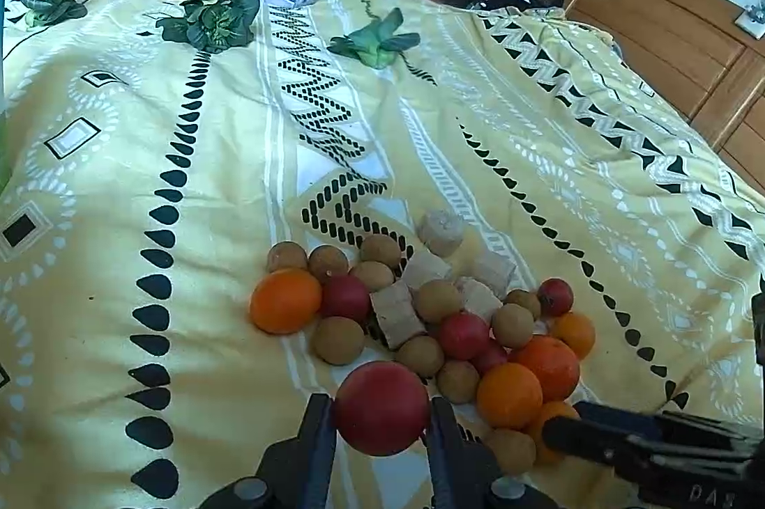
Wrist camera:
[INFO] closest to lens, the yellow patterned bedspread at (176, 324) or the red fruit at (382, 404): the red fruit
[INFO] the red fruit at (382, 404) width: 0.025 m
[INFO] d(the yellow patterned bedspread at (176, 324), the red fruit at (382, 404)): 0.130 m
